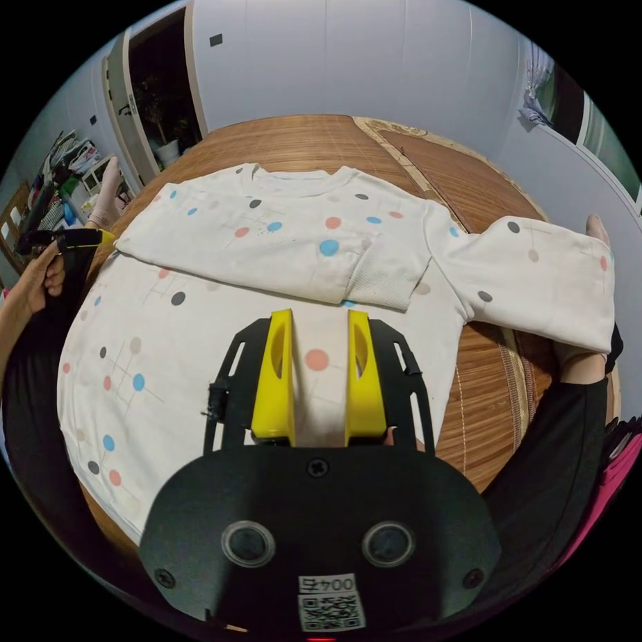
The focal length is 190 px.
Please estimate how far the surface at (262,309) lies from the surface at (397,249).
about 16.9 centimetres

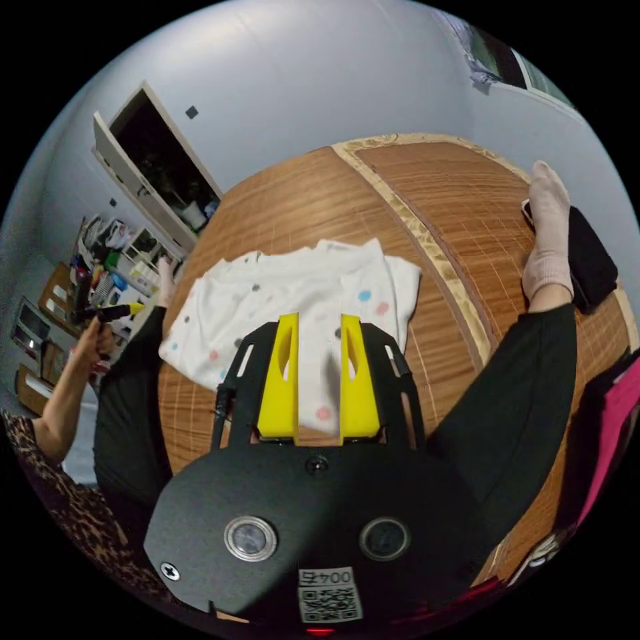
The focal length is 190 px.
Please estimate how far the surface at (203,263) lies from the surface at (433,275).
about 71.7 centimetres

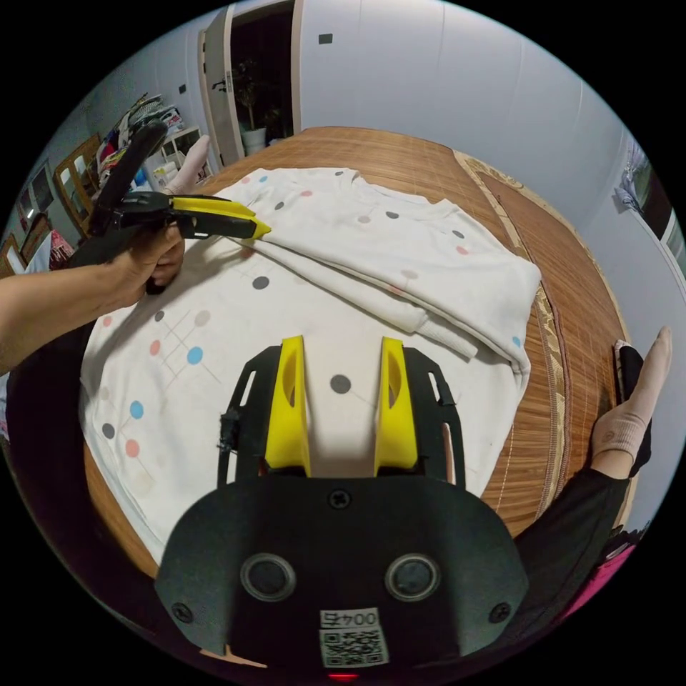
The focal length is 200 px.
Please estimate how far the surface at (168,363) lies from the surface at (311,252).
about 20.3 centimetres

